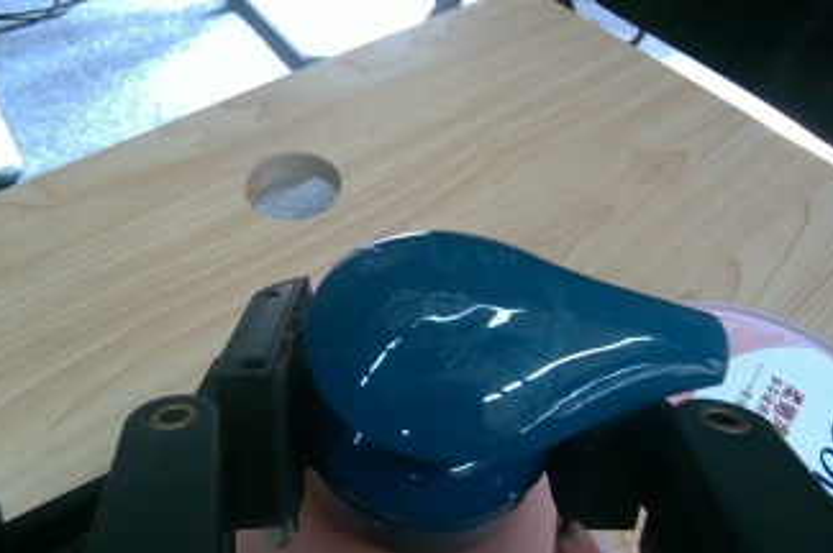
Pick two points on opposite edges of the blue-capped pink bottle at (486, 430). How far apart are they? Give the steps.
Real span ≈ 4.2 cm
Endpoints: (452, 531), (544, 262)
Span in pixels = √((544 - 452)² + (531 - 262)²) = 284 px
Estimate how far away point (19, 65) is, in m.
1.36
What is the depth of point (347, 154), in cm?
30.2
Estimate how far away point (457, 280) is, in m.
0.08
